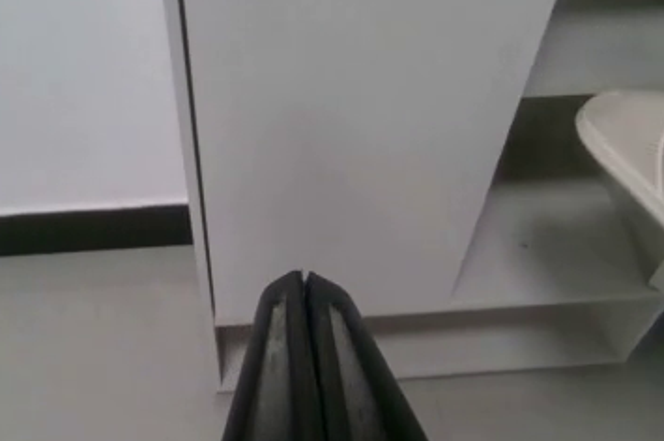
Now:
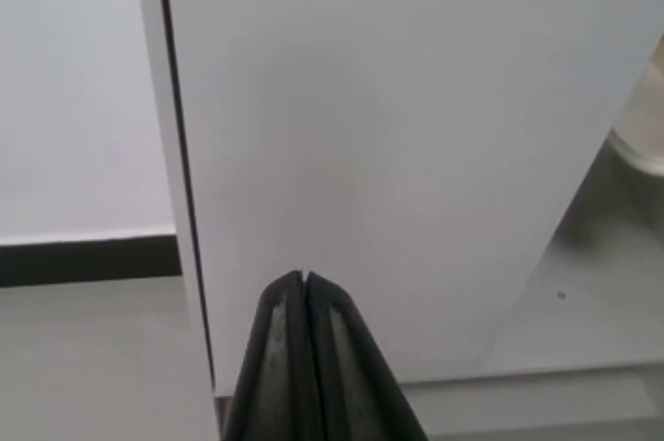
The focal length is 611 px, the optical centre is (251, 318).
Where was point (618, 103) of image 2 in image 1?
[538, 42]
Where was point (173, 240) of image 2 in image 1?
[183, 215]
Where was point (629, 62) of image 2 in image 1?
[542, 6]
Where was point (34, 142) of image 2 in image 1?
[58, 116]
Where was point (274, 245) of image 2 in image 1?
[266, 171]
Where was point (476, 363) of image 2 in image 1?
[445, 296]
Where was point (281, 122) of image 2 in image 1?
[269, 57]
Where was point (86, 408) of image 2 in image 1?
[101, 356]
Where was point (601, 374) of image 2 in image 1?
[563, 320]
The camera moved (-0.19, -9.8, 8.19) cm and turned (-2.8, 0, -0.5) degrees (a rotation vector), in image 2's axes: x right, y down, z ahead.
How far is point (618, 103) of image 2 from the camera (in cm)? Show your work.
Match in image 1: (538, 42)
Lens distortion: too large to triangulate
Estimated depth: about 35.6 cm
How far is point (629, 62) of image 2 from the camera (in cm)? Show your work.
Match in image 1: (542, 6)
Lens distortion: too large to triangulate
Estimated depth: about 33.5 cm
